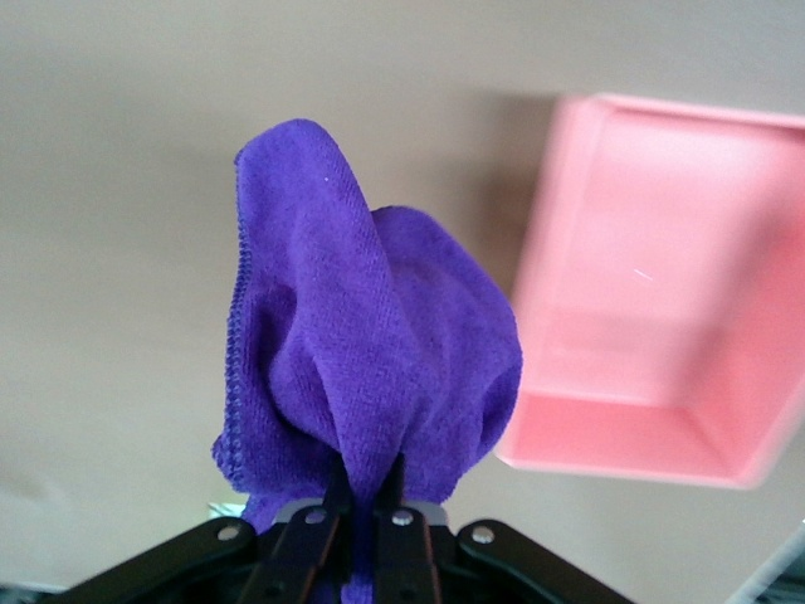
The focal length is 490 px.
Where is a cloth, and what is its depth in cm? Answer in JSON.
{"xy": [366, 365], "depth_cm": 12.8}
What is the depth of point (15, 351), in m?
0.533
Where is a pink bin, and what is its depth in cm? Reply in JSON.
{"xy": [654, 316], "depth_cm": 48.3}
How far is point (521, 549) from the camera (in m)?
0.104
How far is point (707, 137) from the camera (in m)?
0.400
